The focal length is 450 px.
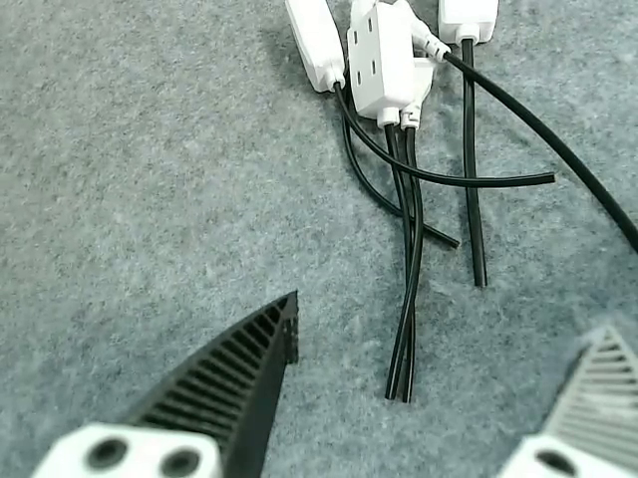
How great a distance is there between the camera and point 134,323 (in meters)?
0.218

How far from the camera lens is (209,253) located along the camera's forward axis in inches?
8.84

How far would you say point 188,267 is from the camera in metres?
0.224

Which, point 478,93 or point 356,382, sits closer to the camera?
point 356,382

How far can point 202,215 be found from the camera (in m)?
0.233

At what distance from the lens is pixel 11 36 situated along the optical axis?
1.014ft

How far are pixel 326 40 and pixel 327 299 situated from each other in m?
0.129

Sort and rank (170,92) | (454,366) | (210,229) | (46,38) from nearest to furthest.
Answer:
(454,366), (210,229), (170,92), (46,38)

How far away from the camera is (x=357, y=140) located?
233 mm

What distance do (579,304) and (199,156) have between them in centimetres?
19.6

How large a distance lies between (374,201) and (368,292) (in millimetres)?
45

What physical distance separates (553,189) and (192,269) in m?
0.174

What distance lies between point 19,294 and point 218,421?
0.203 meters

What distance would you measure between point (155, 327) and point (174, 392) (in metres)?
0.136

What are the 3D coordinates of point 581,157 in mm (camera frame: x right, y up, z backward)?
(122, 38, -209)

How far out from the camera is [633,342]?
179 mm

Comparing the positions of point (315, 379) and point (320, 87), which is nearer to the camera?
point (315, 379)

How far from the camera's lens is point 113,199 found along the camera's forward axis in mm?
246

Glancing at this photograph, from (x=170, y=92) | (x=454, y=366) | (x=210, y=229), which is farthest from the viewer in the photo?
(x=170, y=92)

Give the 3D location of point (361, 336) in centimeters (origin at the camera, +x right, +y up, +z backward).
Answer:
(1.9, -4.2, -19.8)

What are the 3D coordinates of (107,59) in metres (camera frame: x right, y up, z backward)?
(-0.133, 0.114, -0.285)

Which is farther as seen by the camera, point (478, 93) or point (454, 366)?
point (478, 93)

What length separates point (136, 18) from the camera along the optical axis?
0.963ft
